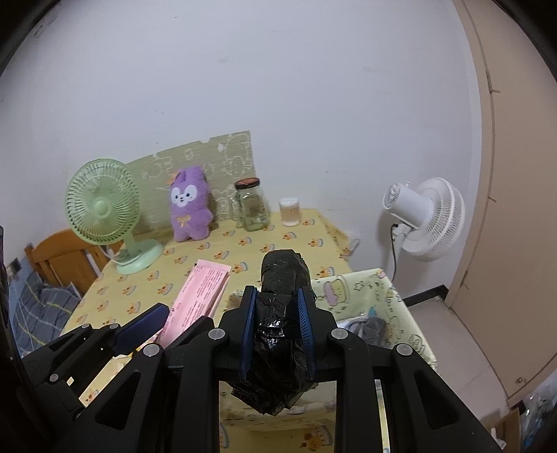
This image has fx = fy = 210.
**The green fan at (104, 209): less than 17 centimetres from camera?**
No.

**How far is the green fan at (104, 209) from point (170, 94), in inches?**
16.0 inches.

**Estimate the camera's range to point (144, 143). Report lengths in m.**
0.557 metres.

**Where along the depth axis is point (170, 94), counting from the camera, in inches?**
19.5 inches.

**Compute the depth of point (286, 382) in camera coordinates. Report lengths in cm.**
9.5 centimetres.

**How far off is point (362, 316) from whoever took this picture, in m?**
0.280 metres.

